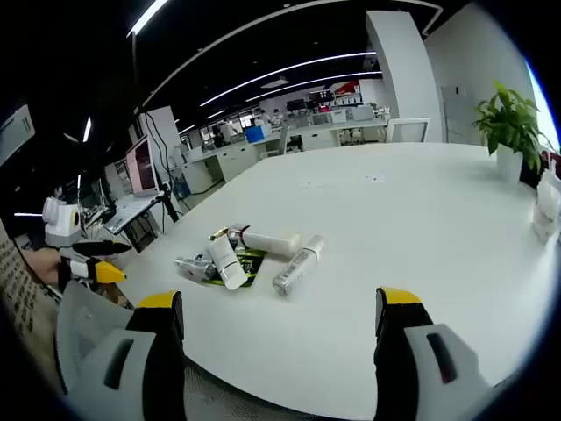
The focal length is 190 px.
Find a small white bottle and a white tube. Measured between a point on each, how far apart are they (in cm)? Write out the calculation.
Small white bottle: pixel (304, 260), depth: about 28.5 cm
White tube: pixel (224, 259), depth: about 33.2 cm
Gap across the image: about 14.4 cm
Depth gap = 33.2 - 28.5 = 4.7 cm
Total distance = sqrt(gap across the image^2 + depth gap^2) = sqrt(14.4^2 + 4.7^2) = 15.1 cm
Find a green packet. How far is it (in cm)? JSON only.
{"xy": [250, 258], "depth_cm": 36.6}
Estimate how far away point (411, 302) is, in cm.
7.3
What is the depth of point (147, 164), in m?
0.592
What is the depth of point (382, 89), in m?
3.841
